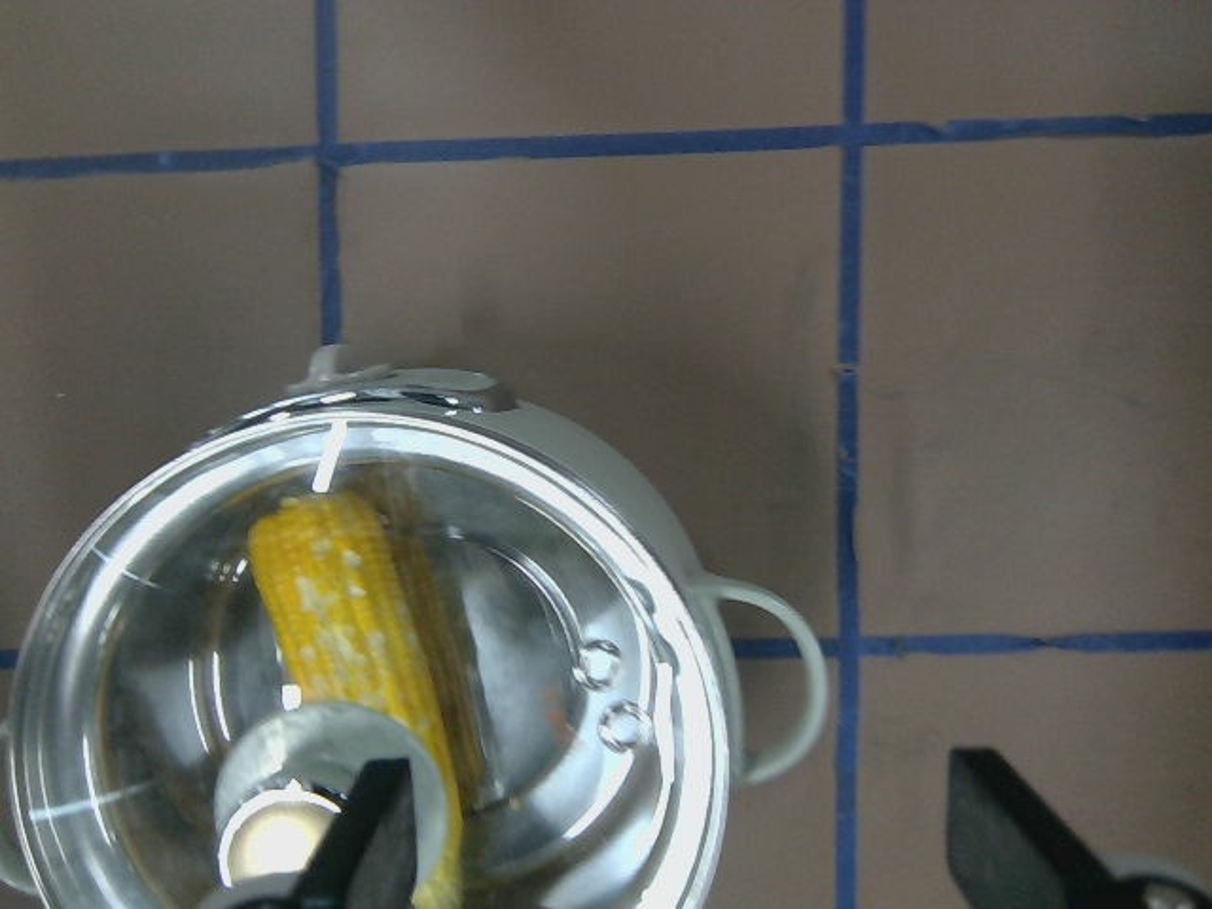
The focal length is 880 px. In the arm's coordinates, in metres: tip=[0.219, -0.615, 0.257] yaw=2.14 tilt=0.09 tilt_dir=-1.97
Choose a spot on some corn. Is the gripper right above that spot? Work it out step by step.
Corn: at (326, 576)
Where the gripper would land: (668, 625)
Error right in the image ≈ -0.130 m
Error up in the image ≈ 0.010 m
Image right, in the arm's axes = (cos(yaw), sin(yaw)) = (cos(2.14), sin(2.14)) = (-0.539, 0.842)
Image up, in the arm's axes = (-sin(yaw), cos(yaw)) = (-0.842, -0.539)
Move = error right · image right + error up · image up = -0.130 · (-0.539, 0.842) + 0.010 · (-0.842, -0.539) = (0.062, -0.115) m
New position = tip + move = (0.219, -0.615) + (0.062, -0.115) = (0.281, -0.730) m
Length of the move = √(0.062² + (-0.115)²) = 0.131 m
Lined up (within 0.02 m)? 0.131 ≥ 0.02, so no
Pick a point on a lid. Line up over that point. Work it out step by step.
Lid: at (398, 563)
Where the gripper would land: (668, 625)
Error right in the image ≈ -0.110 m
Error up in the image ≈ 0.011 m
Image right, in the arm's axes = (cos(yaw), sin(yaw)) = (cos(2.14), sin(2.14)) = (-0.539, 0.842)
Image up, in the arm's axes = (-sin(yaw), cos(yaw)) = (-0.842, -0.539)
Move = error right · image right + error up · image up = -0.110 · (-0.539, 0.842) + 0.011 · (-0.842, -0.539) = (0.050, -0.099) m
New position = tip + move = (0.219, -0.615) + (0.050, -0.099) = (0.269, -0.714) m
Length of the move = √(0.050² + (-0.099)²) = 0.111 m
Lined up before moving (within 0.02 m)? 0.111 ≥ 0.02, so no
